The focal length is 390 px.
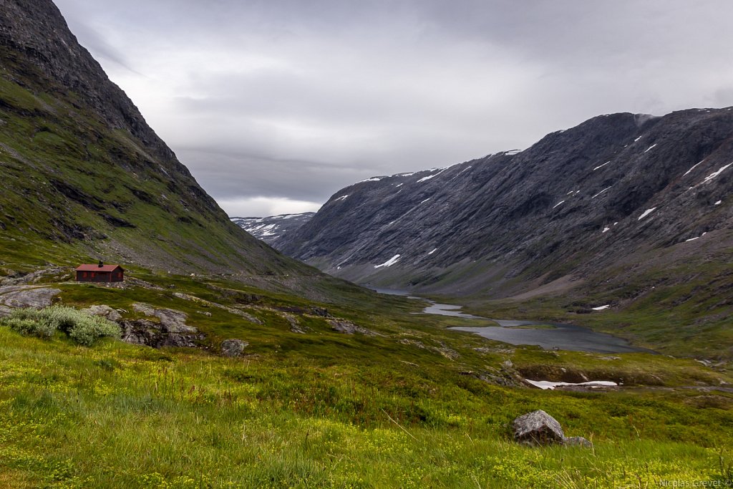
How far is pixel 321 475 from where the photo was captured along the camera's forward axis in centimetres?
711

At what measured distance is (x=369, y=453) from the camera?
879cm

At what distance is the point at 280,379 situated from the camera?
15.5 m

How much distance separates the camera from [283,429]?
9961 millimetres

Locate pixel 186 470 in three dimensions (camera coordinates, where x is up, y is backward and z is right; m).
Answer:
(-3.91, -6.74, -3.12)

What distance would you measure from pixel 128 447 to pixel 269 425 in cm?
352

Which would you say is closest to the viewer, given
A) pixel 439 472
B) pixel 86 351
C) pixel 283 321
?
pixel 439 472

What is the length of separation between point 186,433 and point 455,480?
573 cm

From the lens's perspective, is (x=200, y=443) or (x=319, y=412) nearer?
(x=200, y=443)

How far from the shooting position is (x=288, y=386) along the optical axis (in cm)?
1447

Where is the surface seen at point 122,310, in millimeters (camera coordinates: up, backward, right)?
(-8285, -48906, -30663)

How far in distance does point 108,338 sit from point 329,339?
143ft

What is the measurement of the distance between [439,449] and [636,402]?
106 ft

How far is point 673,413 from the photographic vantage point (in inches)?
1134

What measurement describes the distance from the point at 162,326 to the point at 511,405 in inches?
1734

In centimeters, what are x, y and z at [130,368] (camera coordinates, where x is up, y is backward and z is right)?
(-496, -1556, -944)

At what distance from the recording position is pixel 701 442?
56.6 ft

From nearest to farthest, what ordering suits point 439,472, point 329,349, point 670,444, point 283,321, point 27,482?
point 27,482 → point 439,472 → point 670,444 → point 329,349 → point 283,321

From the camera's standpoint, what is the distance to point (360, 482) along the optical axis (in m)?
6.92

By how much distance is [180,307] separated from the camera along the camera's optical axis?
216 ft

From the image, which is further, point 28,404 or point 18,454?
point 28,404

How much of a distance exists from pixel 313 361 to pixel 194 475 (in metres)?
17.2

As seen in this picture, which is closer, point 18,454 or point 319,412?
point 18,454
